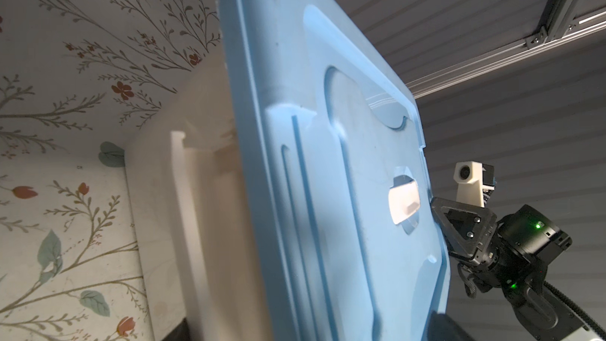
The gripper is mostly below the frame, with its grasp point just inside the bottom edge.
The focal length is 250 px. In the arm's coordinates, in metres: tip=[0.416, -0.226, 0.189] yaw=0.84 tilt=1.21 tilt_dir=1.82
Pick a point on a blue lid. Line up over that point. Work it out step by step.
Blue lid: pixel (356, 274)
Where the gripper would land: (313, 330)
Gap right in the image ≈ 0.018 m
Gap up in the image ≈ 0.019 m
Image right, in the arm's axes = (cos(yaw), sin(yaw)) = (cos(0.84), sin(0.84)) = (0.667, 0.745)
Image up, in the arm's axes = (-sin(yaw), cos(yaw)) = (-0.745, 0.667)
Move = gap right * image right + gap up * image up = 0.018 * (0.667, 0.745) + 0.019 * (-0.745, 0.667) = (-0.002, 0.026) m
Target = tip + move = (0.416, -0.226) + (-0.002, 0.026) = (0.414, -0.200) m
Length of the move = sqrt((-0.002)^2 + 0.026^2) = 0.026 m
Already lined up (within 0.02 m)? 0.026 >= 0.02, so no
